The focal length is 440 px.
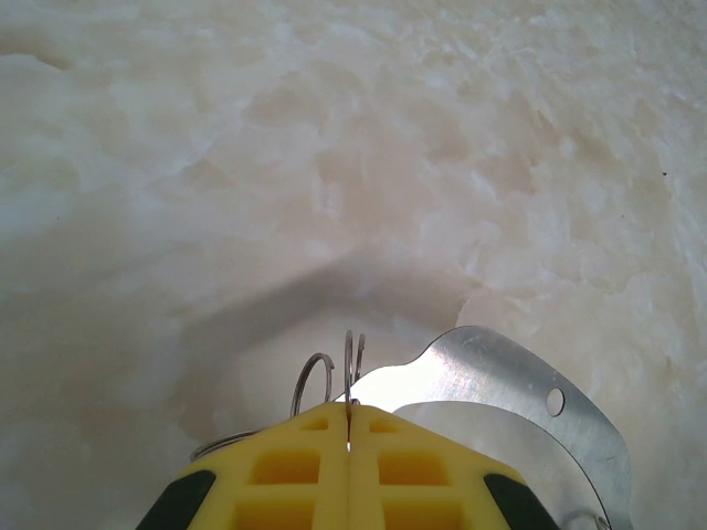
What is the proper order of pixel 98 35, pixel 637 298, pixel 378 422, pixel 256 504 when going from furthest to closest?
pixel 637 298, pixel 98 35, pixel 378 422, pixel 256 504

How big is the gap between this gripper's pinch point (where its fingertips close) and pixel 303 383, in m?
0.050

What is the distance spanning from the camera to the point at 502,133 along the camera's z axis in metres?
0.225

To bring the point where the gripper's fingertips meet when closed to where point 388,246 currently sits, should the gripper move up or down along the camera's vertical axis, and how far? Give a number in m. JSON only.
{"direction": "up", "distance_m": 0.043}

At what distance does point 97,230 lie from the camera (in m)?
0.128

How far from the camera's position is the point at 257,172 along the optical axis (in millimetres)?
157

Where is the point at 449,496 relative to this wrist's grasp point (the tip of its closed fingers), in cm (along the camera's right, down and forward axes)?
(1.3, -0.3, -3.5)

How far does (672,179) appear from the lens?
11.45 inches

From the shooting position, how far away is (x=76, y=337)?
0.387ft

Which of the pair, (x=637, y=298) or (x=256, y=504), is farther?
(x=637, y=298)

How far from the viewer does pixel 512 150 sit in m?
0.225

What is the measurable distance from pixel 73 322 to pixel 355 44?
163 millimetres

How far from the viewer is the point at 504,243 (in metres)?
0.201

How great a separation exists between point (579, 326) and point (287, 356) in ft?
0.478

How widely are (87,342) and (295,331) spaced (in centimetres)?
6.0

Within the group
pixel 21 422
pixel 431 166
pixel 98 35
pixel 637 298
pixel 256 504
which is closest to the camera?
pixel 256 504

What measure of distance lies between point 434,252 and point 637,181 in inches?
7.00

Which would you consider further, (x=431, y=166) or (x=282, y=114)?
(x=431, y=166)

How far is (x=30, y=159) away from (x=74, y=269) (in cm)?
3.6

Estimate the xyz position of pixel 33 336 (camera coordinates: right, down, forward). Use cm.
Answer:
(-8.3, 1.8, 11.4)

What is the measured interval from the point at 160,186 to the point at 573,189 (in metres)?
0.211

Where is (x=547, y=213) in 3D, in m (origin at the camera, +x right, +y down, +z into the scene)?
(0.103, -0.028, 0.221)

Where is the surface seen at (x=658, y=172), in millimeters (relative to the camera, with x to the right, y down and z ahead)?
(208, -64, 286)

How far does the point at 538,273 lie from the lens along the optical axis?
0.205 metres

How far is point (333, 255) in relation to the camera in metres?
0.160

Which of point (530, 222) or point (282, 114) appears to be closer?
point (282, 114)

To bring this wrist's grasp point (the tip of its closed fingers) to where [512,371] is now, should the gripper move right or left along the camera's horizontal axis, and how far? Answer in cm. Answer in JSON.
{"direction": "right", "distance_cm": 5.5}
